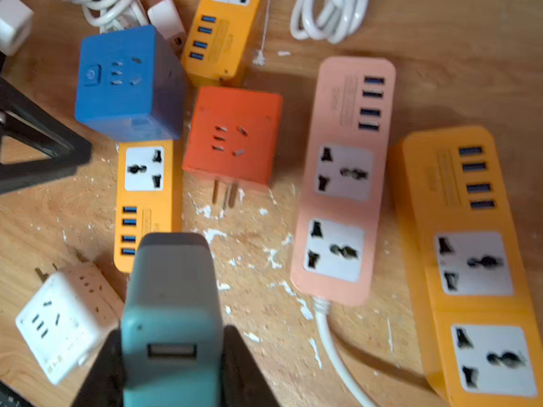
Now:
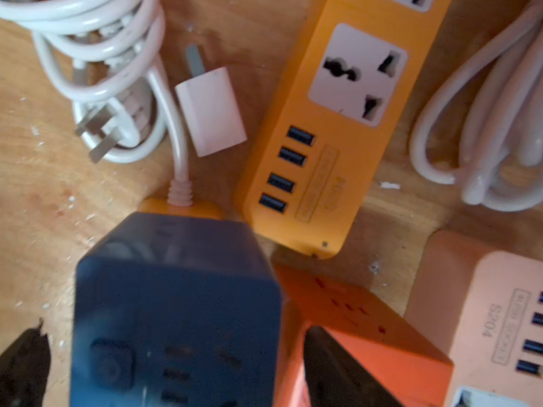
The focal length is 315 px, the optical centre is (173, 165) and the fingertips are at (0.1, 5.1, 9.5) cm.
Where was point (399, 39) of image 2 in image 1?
out of view
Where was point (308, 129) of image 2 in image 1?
[212, 15]
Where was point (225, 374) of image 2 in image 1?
[134, 67]
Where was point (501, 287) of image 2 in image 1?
[337, 77]
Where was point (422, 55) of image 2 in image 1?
out of view
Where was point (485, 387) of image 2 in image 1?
[339, 142]
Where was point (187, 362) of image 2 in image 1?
[119, 67]
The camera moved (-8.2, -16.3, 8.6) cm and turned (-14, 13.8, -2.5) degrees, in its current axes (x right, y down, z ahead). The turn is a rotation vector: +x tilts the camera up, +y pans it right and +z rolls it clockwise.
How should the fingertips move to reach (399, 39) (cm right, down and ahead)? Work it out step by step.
Same point in image 1: out of view, so can't triangulate
Estimated depth ≈ 13.8 cm
Right of the camera ≈ 10.0 cm
Down from the camera ≈ -5.1 cm
Offset = (right, down, depth) − fingertips = (10.0, -5.1, 13.8) − (0.1, 5.1, 9.5) = (9.9, -10.2, 4.3) cm
Between the fingers? no
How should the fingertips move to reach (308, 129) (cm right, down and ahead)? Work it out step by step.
Same point in image 1: (212, 15)
Lens distortion: small, but non-square pixels can throw off triangulation
Estimated depth ≈ 14.3 cm
Right of the camera ≈ 6.2 cm
Down from the camera ≈ -1.5 cm
Offset = (right, down, depth) − fingertips = (6.2, -1.5, 14.3) − (0.1, 5.1, 9.5) = (6.1, -6.6, 4.8) cm
Between the fingers? no
